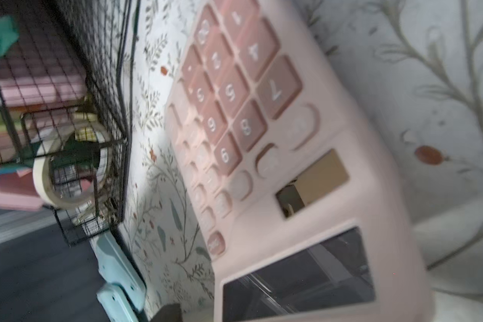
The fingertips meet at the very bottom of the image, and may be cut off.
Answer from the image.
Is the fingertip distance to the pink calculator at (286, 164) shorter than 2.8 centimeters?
no

